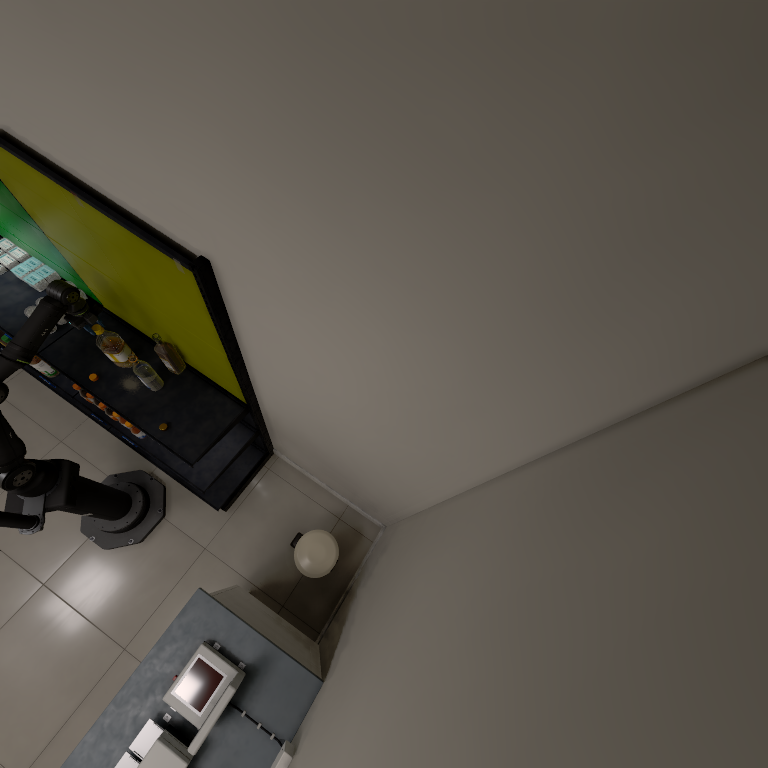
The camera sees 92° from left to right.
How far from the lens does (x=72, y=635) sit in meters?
2.027

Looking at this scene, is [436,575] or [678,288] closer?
[678,288]

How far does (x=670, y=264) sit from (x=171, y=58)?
2.376 feet

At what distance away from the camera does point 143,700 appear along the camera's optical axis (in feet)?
4.287

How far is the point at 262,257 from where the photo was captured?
0.810m

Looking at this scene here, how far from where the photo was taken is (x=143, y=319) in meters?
1.603

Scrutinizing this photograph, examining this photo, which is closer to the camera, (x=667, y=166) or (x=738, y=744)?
(x=738, y=744)

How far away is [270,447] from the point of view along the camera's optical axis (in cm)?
245.8

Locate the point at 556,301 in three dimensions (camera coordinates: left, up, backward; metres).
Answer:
(-0.233, 0.111, -0.497)

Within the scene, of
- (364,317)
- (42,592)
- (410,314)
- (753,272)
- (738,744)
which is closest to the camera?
(738,744)

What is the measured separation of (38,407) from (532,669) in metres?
3.249

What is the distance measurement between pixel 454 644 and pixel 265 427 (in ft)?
5.538

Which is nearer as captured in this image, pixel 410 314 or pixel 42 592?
pixel 410 314

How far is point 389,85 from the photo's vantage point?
408 millimetres

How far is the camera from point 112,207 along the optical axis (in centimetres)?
103.6

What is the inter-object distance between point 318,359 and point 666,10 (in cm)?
90.0

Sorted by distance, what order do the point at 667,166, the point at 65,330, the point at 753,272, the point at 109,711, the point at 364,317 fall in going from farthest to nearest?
1. the point at 65,330
2. the point at 109,711
3. the point at 364,317
4. the point at 753,272
5. the point at 667,166

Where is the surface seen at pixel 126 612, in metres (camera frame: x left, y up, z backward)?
(1.475, -1.309, -2.110)

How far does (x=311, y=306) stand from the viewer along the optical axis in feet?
2.800

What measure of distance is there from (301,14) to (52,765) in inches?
121.56

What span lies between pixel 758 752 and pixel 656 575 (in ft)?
0.492

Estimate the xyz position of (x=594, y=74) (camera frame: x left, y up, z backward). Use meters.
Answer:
(-0.179, 0.264, -0.314)

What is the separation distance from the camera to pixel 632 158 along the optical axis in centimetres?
34.2
